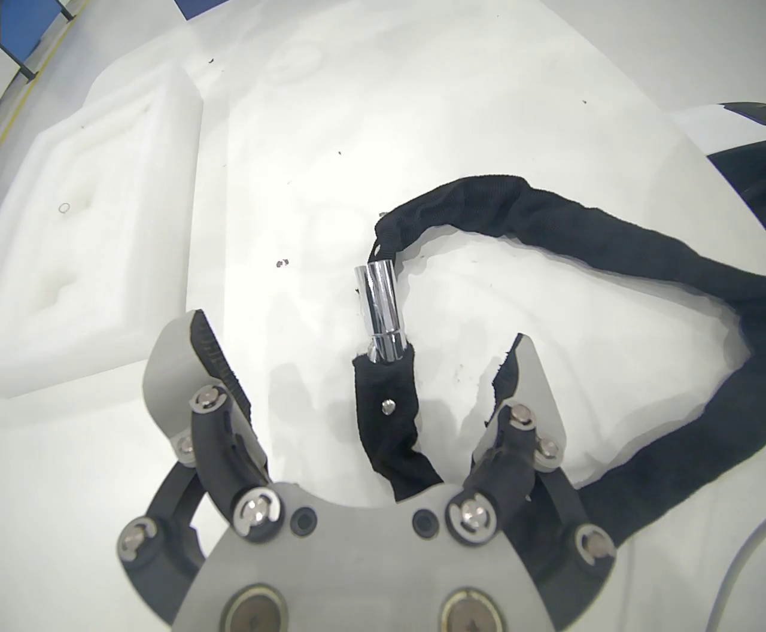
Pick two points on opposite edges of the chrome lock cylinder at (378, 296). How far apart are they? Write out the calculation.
Actual size ≈ 4.7 cm
Opposite edges: (373, 261), (389, 362)
Size in the image = √((389 − 373)² + (362 − 261)²) = 102 px
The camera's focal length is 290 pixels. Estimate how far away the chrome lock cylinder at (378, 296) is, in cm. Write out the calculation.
Depth = focal length × actual size / size in the image = 290 × 4.7 / 102 = 13.4 cm
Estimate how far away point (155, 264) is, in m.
0.19
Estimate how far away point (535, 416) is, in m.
0.08
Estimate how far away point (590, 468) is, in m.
0.12
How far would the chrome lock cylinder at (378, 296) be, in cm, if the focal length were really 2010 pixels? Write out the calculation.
Depth = focal length × actual size / size in the image = 2010 × 4.7 / 102 = 92.6 cm
